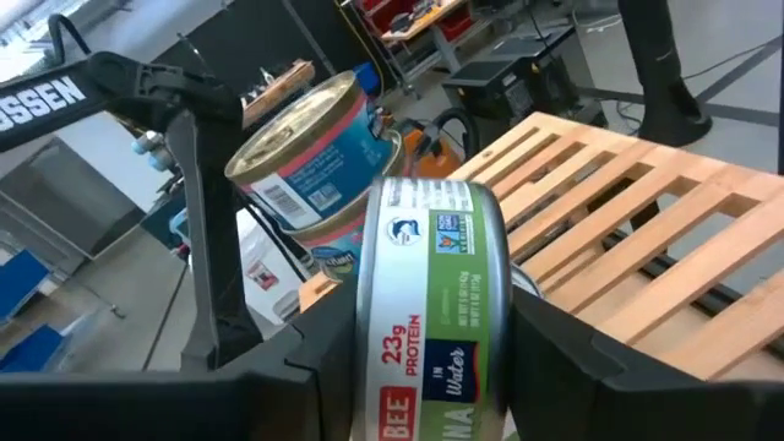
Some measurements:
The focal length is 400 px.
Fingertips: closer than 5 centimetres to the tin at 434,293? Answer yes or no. Yes.
